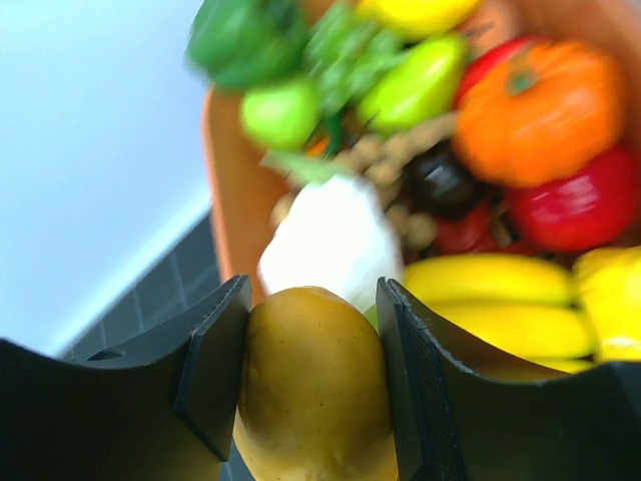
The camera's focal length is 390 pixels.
Given the white cauliflower @ (330, 241) and the oval orange-yellow fruit @ (310, 390), return the one closer to the camera. The oval orange-yellow fruit.
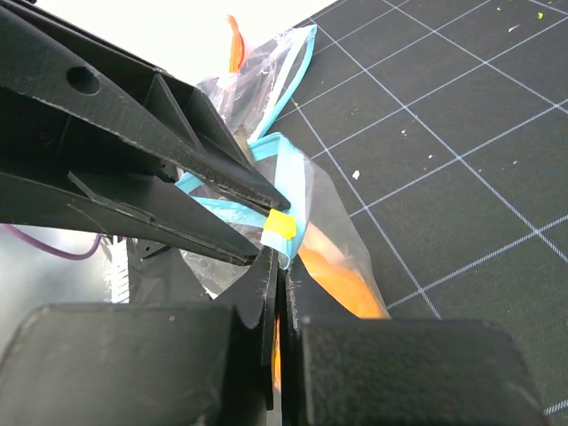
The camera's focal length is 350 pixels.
Given the spot at pixel (163, 126) and the zipper @ (292, 169), return the one closer to the camera. The spot at pixel (163, 126).
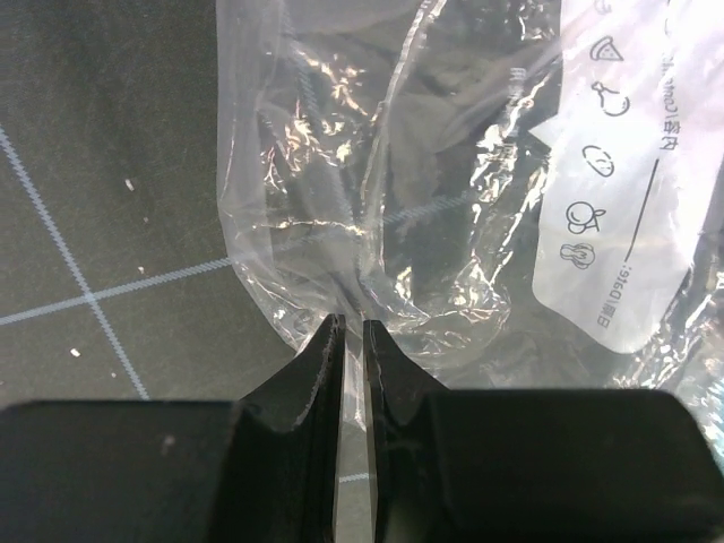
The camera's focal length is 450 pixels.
Given the spot at pixel (356, 68) and the spot at pixel (359, 458), return the one closer to the camera. The spot at pixel (356, 68).
